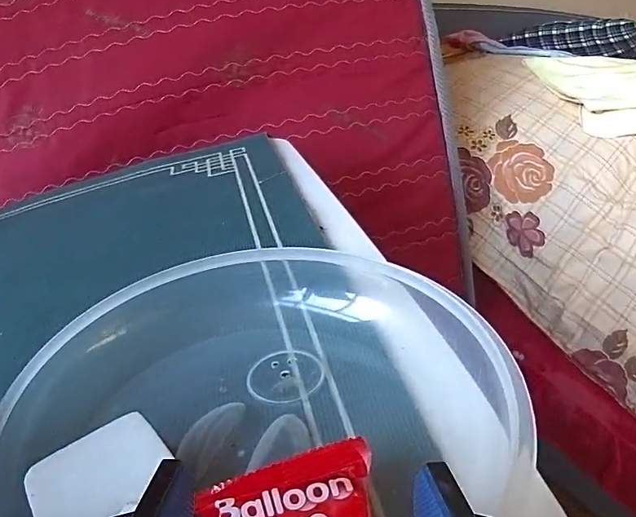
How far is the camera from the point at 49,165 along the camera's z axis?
62.8 centimetres

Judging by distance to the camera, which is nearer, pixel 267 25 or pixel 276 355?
pixel 276 355

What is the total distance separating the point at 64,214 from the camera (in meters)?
0.474

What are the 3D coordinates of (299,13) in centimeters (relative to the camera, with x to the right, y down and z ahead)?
(-2.4, -36.5, 68.2)

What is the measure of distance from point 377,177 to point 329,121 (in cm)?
11.1

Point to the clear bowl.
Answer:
(292, 309)

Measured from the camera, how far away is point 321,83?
2.335 ft

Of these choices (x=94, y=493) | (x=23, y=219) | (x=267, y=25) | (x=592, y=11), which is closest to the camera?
(x=94, y=493)

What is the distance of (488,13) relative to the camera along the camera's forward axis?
153.7cm

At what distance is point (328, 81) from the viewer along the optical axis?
28.07 inches

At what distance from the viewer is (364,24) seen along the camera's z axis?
71.3 cm

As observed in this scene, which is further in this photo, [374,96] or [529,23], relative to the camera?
[529,23]

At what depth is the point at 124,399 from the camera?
23.4 centimetres

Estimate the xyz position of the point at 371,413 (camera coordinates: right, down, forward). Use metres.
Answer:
(0.024, 0.067, 0.212)

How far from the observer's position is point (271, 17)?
0.673 metres

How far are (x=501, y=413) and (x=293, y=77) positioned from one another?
24.54 inches

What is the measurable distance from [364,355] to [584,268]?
673 mm

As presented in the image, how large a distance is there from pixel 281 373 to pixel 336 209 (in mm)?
188
